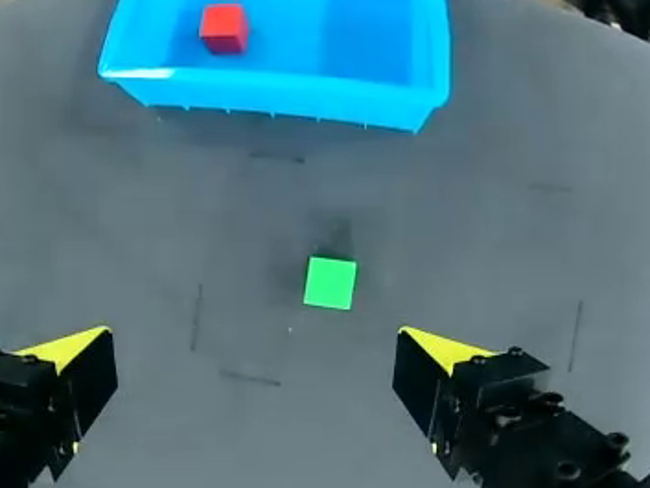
Does the green cube at (x=332, y=278) have a width larger than 2in? Nope
Going by the photo, to move the red cube at (x=225, y=24) to where the green cube at (x=332, y=278) is, would you go right or left? Right
With the green cube at (x=332, y=278) as the fixed target, is the red cube at (x=225, y=24) moved down or up in the image? Down
